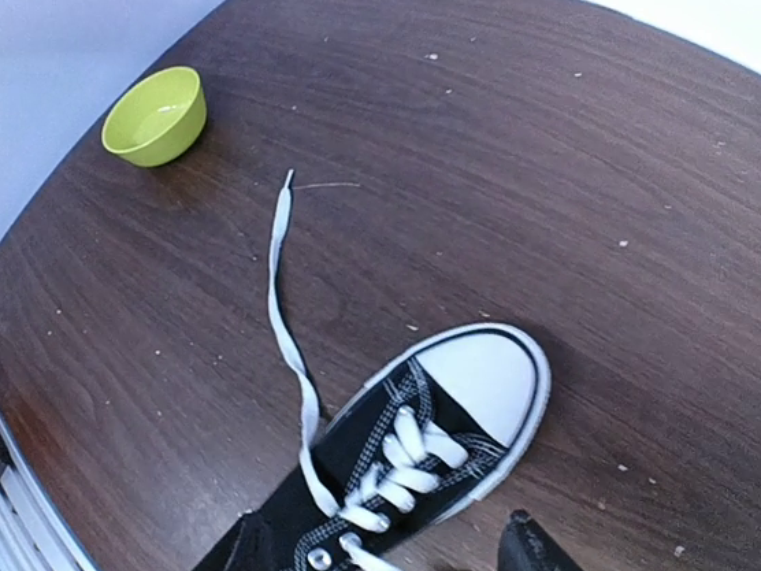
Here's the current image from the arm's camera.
For the gripper to line up with the green bowl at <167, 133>, what vertical move in the gripper frame is needed?
a: up: 0.064 m b: down: 0.064 m

a

What is the Euclidean distance from the gripper fingertips to the sneaker at <438, 427>?
a: 0.299 m b: 0.138 m

b

how far do I still have to push forward to be even with the green bowl
a: 0.710 m b: 1.048 m c: 0.327 m d: 0.482 m

c

